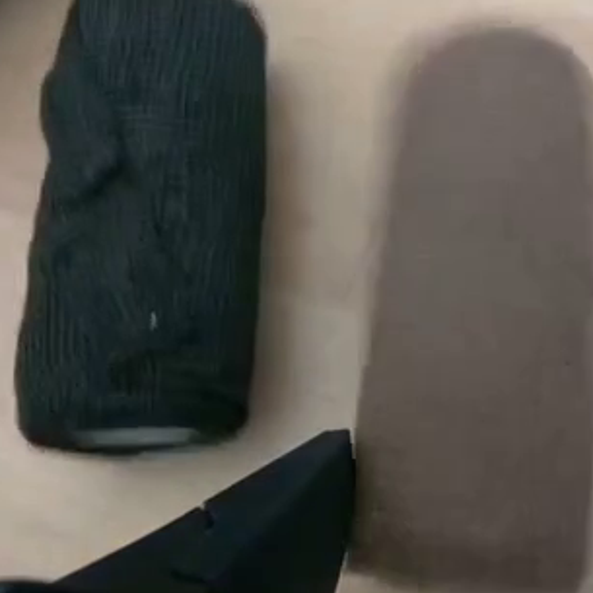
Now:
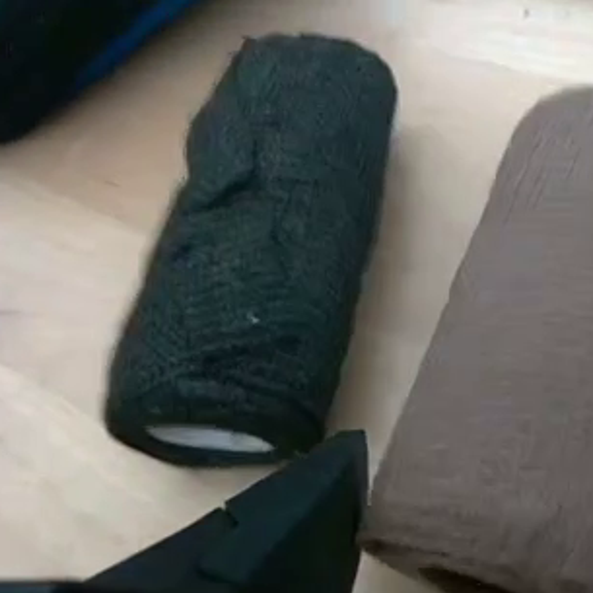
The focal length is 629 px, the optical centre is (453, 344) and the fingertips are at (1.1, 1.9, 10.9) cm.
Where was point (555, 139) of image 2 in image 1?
[450, 93]
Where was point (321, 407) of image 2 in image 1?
[240, 391]
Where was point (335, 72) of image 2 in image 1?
[189, 23]
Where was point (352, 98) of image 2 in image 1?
[215, 52]
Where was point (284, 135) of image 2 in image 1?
[147, 106]
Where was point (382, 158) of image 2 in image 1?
[260, 117]
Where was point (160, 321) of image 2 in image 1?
[56, 335]
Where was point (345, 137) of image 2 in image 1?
[214, 101]
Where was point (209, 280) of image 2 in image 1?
[97, 286]
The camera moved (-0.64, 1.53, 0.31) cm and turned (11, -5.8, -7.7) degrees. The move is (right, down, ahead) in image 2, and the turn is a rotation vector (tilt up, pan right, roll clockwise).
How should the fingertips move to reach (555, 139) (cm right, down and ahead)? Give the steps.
Same point in image 1: (450, 93)
Lens distortion: small
Corrected for the turn = (450, 93) rotated by (-11, 5.8, 7.7) degrees = (537, 229)
Disparity in y = 229 − 139 = 90 px
Pixels from centre = 229 − 344 = -115 px
Depth = (focal length × move down − pixels from centre × move ahead) ÷ disparity = (629 × 1.53 − (-115) × 0.31) ÷ 90 = (962.37 − (-35.65)) ÷ 90 = 998.02 ÷ 90 = 11.1 cm
Right of the camera = (x − centre x) × depth ÷ focal length = (555 − 453) × 11.1 ÷ 629 = 1.8 cm
Down from the camera = (y − centre y) × depth ÷ focal length = (139 − 344) × 11.1 ÷ 629 = -3.6 cm
From the fingertips = (right, down, depth) − fingertips = (1.8, -3.6, 11.1) − (1.1, 1.9, 10.9) = (0.7, -5.5, 0.2) cm
If I closed now, would that point be between the fingertips? no
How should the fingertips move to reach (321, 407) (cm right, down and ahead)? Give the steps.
Same point in image 1: (240, 391)
Lens distortion: small
Corrected for the turn = (240, 391) rotated by (-11, 5.8, 7.7) degrees = (291, 487)
Disparity in y = 487 − 407 = 80 px
Pixels from centre = 487 − 344 = 143 px
Depth = (focal length × move down − pixels from centre × move ahead) ÷ disparity = (629 × 1.53 − 143 × 0.31) ÷ 80 = (962.37 − 44.33) ÷ 80 = 918.04 ÷ 80 = 11.5 cm
Right of the camera = (x − centre x) × depth ÷ focal length = (321 − 453) × 11.5 ÷ 629 = -2.4 cm
Down from the camera = (y − centre y) × depth ÷ focal length = (407 − 344) × 11.5 ÷ 629 = 1.2 cm
From the fingertips = (right, down, depth) − fingertips = (-2.4, 1.2, 11.5) − (1.1, 1.9, 10.9) = (-3.5, -0.7, 0.6) cm
If I closed now, would that point be between the fingertips? maybe
